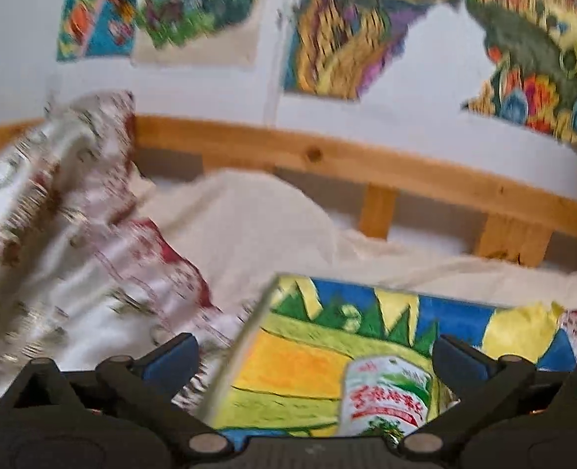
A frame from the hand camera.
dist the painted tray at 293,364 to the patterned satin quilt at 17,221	12.6 in
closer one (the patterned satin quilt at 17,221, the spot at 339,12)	the patterned satin quilt at 17,221
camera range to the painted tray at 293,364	13.9 in
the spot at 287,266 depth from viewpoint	18.4 in
